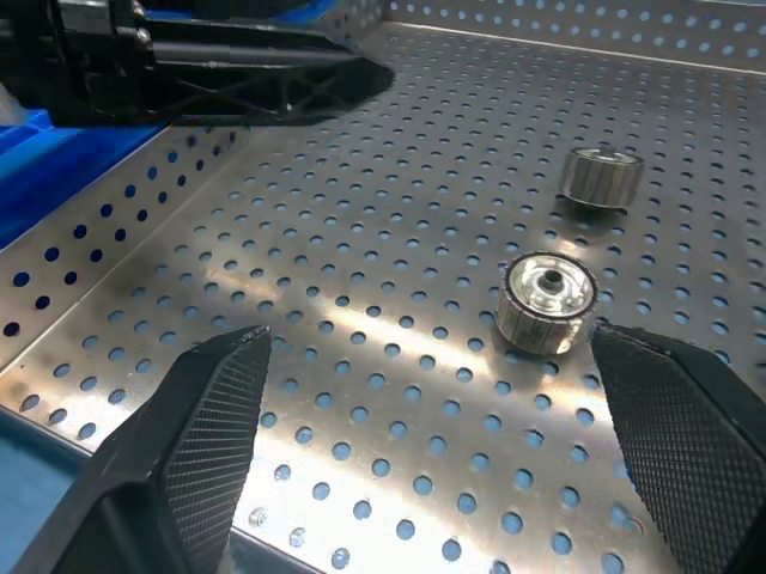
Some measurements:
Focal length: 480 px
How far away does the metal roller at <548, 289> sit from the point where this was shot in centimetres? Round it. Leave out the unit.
19
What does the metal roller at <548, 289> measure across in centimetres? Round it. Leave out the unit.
3
